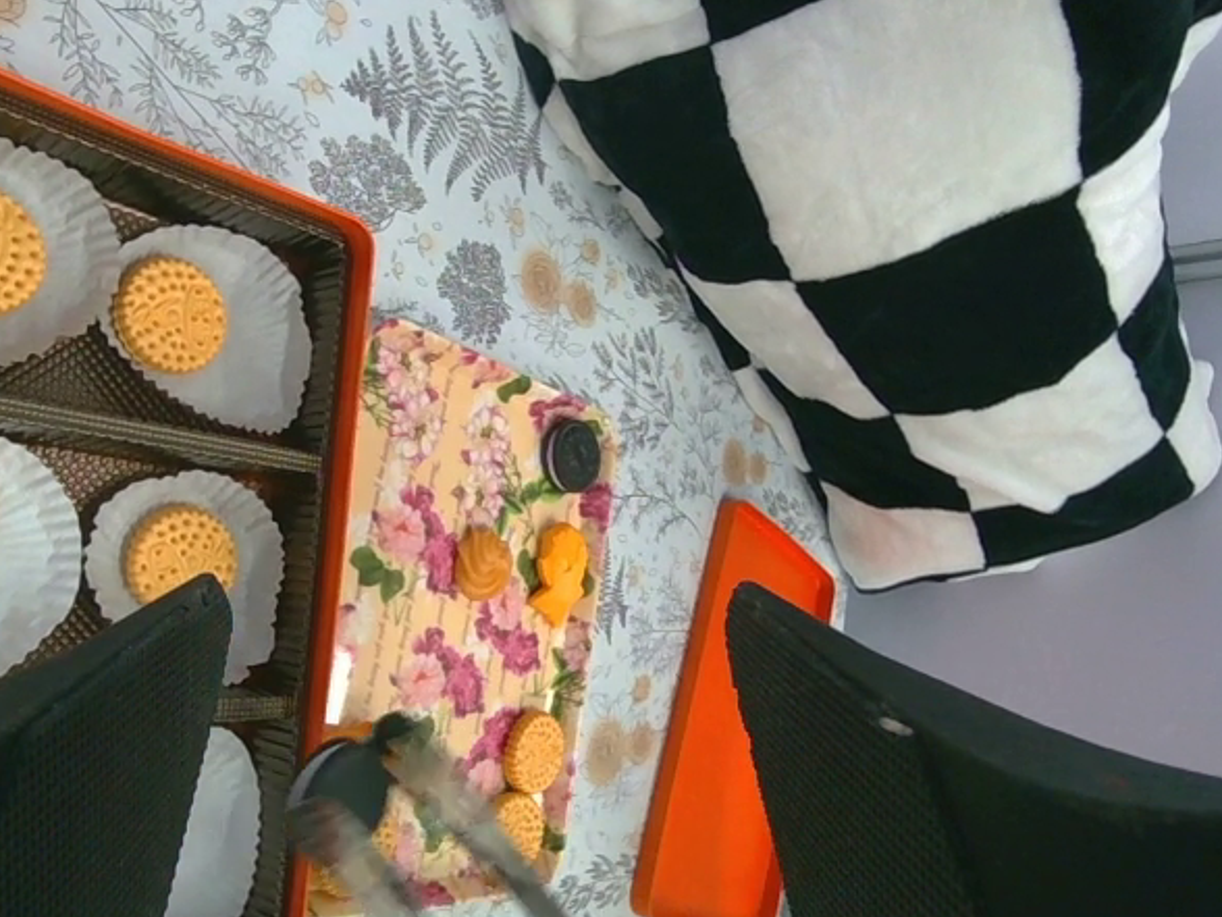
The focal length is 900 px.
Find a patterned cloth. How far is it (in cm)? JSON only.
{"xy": [871, 136], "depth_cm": 46.7}
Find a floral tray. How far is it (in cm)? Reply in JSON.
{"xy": [447, 658], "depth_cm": 49.3}
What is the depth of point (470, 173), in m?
0.518
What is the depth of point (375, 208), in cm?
46.8
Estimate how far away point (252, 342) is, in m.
0.408
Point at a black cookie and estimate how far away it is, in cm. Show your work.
Position in the image: (570, 439)
Edges: (571, 421), (571, 491)
Size in pixels = 491 - 421 = 70 px
Real size ≈ 4.4 cm
Distance = focal length · real size / size in pixels = 900 · 4.4 / 70 = 56.6 cm
